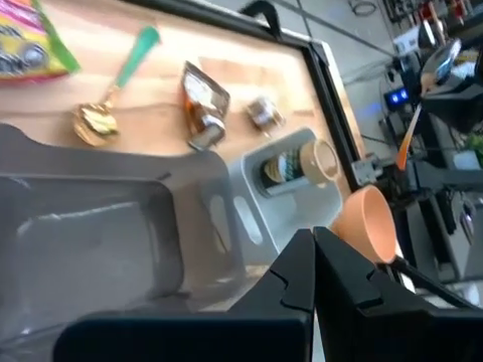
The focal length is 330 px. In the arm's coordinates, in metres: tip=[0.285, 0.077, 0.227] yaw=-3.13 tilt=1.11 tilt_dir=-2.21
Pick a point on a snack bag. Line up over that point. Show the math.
Snack bag: at (10, 48)
Where the gripper would land: (48, 295)
Error right in the picture: about -0.082 m
Error up in the picture: about 0.169 m
Picture right, in the arm's axes = (cos(yaw), sin(yaw)) = (cos(-3.13), sin(-3.13)) = (-1.000, -0.012)
Picture up, in the arm's axes = (-sin(yaw), cos(yaw)) = (0.012, -1.000)
Move = error right * picture right + error up * picture up = -0.082 * (-1.000, -0.012) + 0.169 * (0.012, -1.000) = (0.084, -0.168) m
Goal = tip + move = (0.285, 0.077) + (0.084, -0.168) = (0.369, -0.091) m
Length of the move = sqrt(0.084^2 + (-0.168)^2) = 0.188 m
Already lined up (within 0.02 m)? 0.188 >= 0.02, so no
